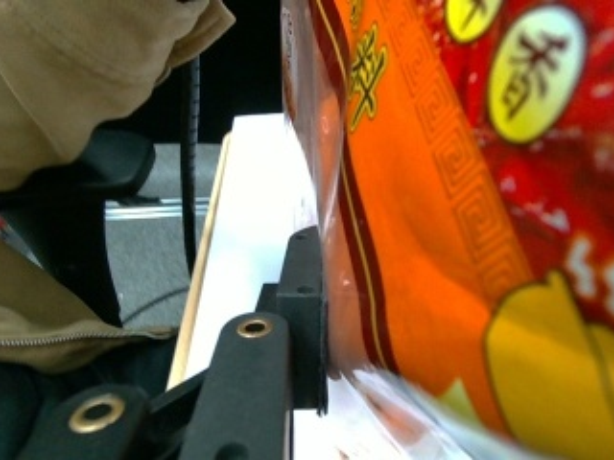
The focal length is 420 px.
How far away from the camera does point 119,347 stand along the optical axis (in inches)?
13.74

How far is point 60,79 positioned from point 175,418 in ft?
0.792

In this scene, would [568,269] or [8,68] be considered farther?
[8,68]

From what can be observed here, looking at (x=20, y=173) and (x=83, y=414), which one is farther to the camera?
(x=20, y=173)

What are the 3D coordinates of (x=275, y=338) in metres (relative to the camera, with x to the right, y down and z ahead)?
(-0.006, 0.020, 0.078)

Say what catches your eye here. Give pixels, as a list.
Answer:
- pouch (522,238)

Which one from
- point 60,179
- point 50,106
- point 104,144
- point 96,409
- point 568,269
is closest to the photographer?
point 568,269

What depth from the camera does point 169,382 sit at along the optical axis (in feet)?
0.822

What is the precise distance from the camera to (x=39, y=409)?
0.953ft

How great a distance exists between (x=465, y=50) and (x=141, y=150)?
15.24 inches

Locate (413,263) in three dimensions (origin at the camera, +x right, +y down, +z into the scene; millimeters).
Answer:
(17, 5, 65)

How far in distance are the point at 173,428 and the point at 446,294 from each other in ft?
0.169

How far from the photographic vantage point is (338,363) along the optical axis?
0.089 meters

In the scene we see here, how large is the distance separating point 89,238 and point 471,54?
47.3 centimetres

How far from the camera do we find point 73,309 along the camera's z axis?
17.25 inches

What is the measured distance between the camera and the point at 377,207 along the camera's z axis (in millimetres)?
71

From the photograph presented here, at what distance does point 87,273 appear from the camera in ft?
1.580

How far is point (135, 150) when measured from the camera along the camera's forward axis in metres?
0.395
